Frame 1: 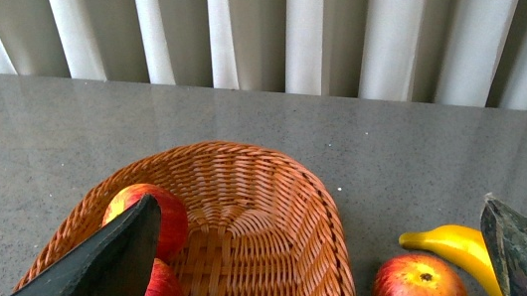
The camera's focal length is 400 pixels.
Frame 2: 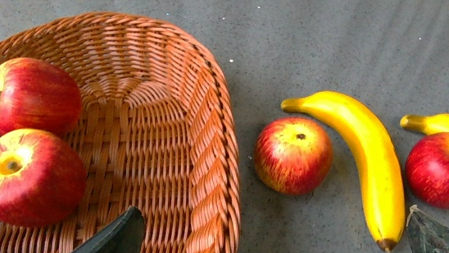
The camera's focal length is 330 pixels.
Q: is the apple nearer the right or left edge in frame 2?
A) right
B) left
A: B
